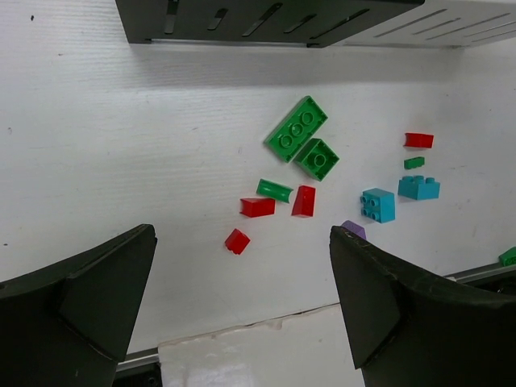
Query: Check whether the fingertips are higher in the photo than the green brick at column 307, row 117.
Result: no
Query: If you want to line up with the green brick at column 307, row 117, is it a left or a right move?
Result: right
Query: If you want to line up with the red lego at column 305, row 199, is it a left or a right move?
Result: right
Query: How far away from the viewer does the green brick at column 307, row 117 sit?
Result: roughly 32.7 cm
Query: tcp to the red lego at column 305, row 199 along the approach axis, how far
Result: roughly 13.1 cm
